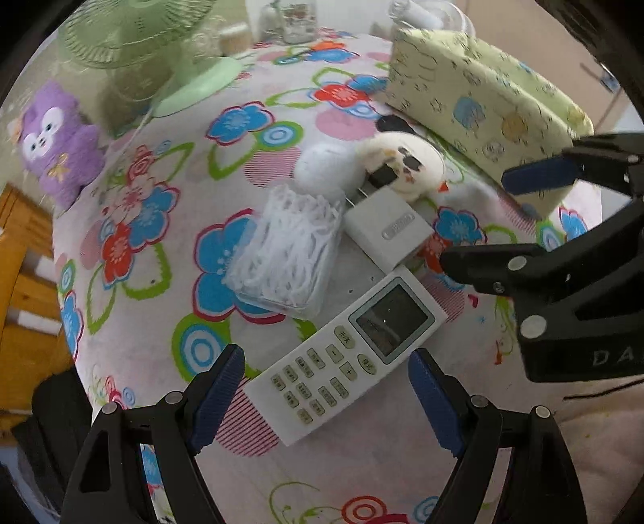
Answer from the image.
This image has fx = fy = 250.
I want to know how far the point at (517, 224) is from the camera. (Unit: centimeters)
Approx. 16.8 centimeters
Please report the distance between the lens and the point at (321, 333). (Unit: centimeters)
Approx. 13.4 centimeters
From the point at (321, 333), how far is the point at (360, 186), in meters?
Approx. 0.113 meters
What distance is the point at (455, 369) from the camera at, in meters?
Approx. 0.139 meters
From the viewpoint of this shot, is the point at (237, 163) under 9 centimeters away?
Nope
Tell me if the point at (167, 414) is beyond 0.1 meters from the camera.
Nope
